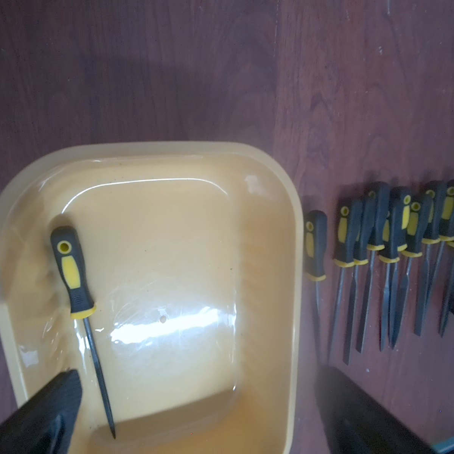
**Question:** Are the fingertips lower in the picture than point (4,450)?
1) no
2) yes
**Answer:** 1

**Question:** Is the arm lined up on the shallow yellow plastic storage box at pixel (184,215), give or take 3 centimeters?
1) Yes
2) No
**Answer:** 1

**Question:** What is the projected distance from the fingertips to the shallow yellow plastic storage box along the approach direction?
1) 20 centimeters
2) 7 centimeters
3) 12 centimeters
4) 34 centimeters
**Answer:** 3

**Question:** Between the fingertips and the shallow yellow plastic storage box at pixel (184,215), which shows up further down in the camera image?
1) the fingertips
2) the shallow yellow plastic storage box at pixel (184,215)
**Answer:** 1

